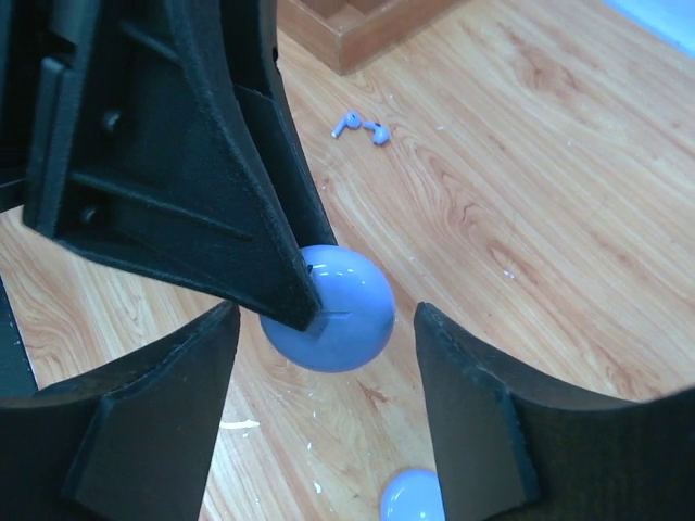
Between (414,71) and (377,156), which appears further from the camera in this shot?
(414,71)

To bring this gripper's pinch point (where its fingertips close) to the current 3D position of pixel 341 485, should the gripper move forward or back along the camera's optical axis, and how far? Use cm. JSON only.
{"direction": "forward", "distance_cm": 13.0}

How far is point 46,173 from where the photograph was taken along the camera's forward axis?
103mm

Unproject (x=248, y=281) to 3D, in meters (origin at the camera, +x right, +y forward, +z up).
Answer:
(-0.029, 0.129, -0.007)

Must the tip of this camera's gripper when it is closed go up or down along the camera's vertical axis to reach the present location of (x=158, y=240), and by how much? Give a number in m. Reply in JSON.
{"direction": "up", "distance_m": 0.025}

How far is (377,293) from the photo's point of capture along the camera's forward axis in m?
0.141

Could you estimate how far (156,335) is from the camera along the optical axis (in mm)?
327

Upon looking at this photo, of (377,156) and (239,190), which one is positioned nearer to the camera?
(239,190)

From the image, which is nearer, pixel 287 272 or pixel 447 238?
pixel 287 272

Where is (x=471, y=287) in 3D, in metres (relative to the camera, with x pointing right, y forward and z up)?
(0.103, 0.343, -0.024)

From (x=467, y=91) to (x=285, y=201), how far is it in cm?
36.7

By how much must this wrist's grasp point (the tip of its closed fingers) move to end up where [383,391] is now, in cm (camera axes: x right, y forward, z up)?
(3.5, 15.8, -7.8)

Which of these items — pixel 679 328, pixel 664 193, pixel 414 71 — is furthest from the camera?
pixel 414 71

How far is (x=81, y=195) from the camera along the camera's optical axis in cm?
11.1

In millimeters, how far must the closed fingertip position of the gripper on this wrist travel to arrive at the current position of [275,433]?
183

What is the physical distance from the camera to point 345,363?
147 mm

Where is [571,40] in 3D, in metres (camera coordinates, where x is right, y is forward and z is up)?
(0.260, 0.477, 0.248)

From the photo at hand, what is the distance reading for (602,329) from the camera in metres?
0.325

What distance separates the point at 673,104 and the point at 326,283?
1.587ft

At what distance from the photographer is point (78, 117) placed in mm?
96

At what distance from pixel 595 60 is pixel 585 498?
0.540m

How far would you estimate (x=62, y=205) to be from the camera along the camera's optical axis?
0.353ft

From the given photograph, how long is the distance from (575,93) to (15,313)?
0.561 meters

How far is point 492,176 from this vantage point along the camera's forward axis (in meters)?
0.393

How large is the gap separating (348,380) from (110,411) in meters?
0.254

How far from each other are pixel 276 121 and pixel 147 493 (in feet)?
0.350

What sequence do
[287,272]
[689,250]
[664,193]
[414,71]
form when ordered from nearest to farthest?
[287,272]
[689,250]
[664,193]
[414,71]
